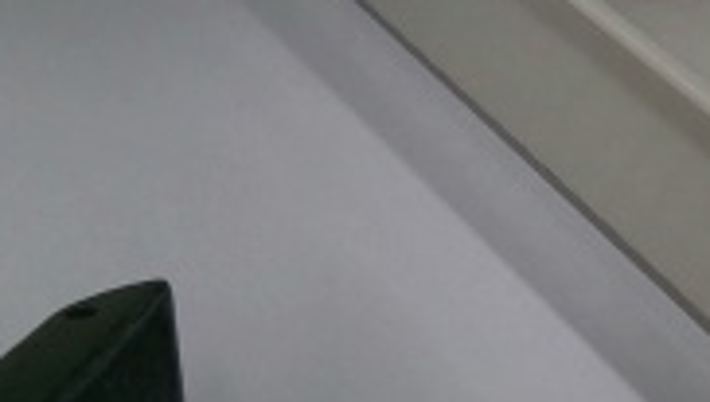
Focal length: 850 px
Input: I'd like the distance from the camera to the point at 356,130. (in inches)
Output: 6.7 inches
Input: Along the viewing direction, how far away is the point at 142,99 (inches)?
Output: 6.5 inches
Input: How far is the point at 356,130 to the point at 395,37 (inches)?
Output: 1.2 inches
Input: Taking depth into account, what's the distance between the point at 688,52 and the point at 142,99 (inches)?
Output: 5.1 inches
